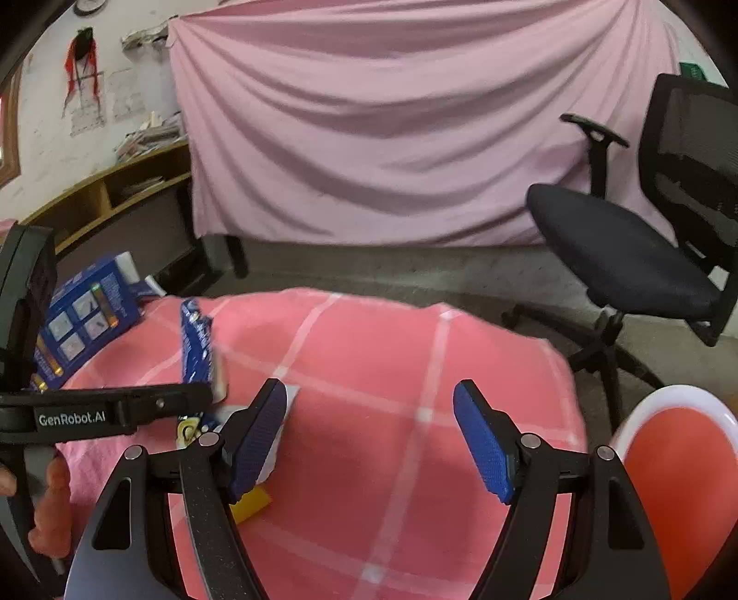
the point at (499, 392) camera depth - 16.8 centimeters
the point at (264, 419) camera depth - 8.8 centimeters
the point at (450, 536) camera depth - 9.8 centimeters
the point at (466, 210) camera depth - 79.2 centimeters
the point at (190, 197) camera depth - 113.2 centimeters
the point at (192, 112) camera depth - 73.3 centimeters
